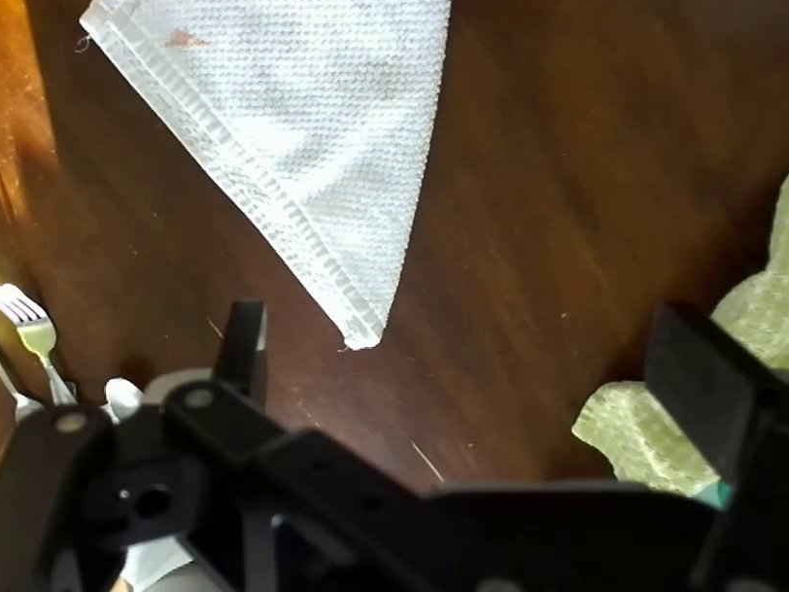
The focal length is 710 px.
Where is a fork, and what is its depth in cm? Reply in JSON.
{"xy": [4, 296], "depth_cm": 50.3}
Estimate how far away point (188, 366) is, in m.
0.511
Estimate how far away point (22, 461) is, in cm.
9.9
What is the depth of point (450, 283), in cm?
45.6
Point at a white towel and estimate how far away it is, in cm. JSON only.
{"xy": [267, 21], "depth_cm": 39.7}
